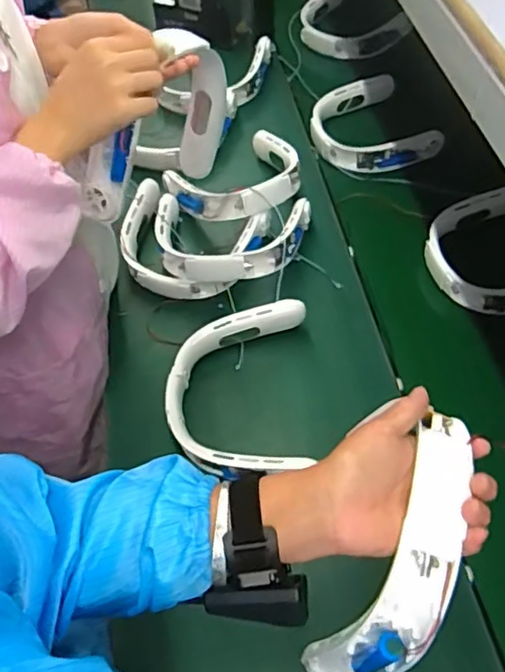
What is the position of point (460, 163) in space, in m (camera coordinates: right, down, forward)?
(0.358, -0.296, 1.016)

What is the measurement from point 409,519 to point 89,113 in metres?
0.441

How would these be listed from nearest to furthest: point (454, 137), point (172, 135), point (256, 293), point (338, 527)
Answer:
1. point (338, 527)
2. point (256, 293)
3. point (454, 137)
4. point (172, 135)

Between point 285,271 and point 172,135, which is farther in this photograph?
point 172,135

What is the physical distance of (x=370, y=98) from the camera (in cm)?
112.9

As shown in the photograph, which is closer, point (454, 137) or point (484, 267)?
point (484, 267)

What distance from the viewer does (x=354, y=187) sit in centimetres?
104.4

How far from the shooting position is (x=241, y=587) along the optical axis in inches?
16.34

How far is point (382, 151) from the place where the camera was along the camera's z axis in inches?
40.58

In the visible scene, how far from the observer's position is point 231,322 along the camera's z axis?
82.4 centimetres

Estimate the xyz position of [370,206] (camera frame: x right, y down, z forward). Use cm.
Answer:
(20.0, -21.9, 100.2)

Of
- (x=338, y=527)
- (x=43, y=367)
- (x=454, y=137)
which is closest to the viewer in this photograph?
(x=338, y=527)

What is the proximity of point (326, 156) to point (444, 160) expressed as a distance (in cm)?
20.8

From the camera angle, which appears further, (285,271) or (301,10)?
(301,10)

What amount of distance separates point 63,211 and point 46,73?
0.186 metres

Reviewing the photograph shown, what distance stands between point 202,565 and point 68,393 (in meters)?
0.412

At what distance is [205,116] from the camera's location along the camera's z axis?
30.60 inches

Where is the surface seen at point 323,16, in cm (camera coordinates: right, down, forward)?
(15.8, -71.2, 132.5)

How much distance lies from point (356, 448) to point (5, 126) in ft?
1.360

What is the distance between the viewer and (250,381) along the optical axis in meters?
0.838

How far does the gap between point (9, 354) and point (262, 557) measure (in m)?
0.405

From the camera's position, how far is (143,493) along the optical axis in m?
0.414

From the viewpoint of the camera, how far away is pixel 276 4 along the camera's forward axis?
4.174ft
